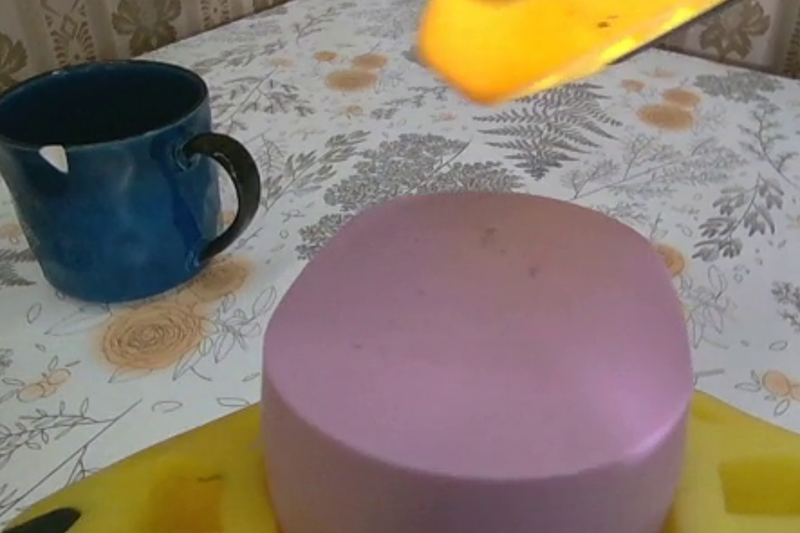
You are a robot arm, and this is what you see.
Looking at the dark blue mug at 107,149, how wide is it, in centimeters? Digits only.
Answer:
9.2
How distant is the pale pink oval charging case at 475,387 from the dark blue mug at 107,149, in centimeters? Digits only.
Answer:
26.0
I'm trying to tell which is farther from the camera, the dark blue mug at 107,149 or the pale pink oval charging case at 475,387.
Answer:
dark blue mug
